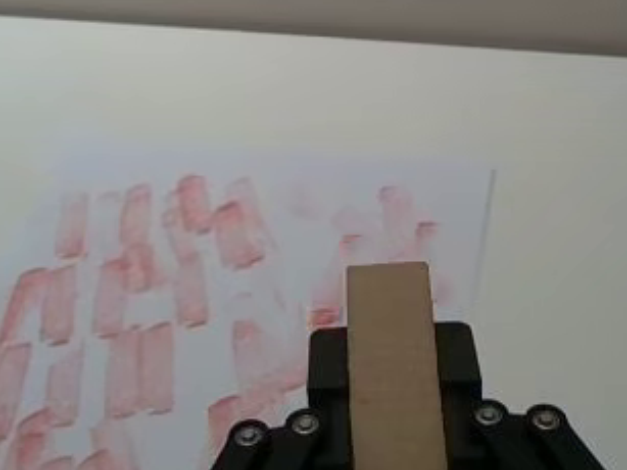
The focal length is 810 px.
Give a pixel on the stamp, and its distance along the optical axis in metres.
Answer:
(391,372), 0.160 metres

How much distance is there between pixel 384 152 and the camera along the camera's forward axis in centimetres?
37.3

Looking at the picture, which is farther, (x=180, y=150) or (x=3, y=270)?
(x=180, y=150)

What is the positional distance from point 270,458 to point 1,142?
12.65 inches

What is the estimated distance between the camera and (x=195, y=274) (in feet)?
1.118

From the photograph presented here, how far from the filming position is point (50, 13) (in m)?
0.511

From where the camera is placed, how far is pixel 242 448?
0.152 meters

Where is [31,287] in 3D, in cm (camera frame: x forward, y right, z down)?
(35.0, -11.8, 2.1)

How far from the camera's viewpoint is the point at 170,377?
31.0cm

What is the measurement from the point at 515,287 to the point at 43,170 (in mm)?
233

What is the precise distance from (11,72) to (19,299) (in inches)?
7.00

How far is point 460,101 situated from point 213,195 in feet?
0.422

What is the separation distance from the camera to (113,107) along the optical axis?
0.427 m

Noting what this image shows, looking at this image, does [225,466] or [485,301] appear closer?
[225,466]

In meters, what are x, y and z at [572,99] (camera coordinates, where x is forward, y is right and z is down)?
(0.378, 0.126, -0.066)

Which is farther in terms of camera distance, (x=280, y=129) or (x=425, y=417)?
(x=280, y=129)

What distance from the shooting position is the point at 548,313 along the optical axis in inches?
11.92

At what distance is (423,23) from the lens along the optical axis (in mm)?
428
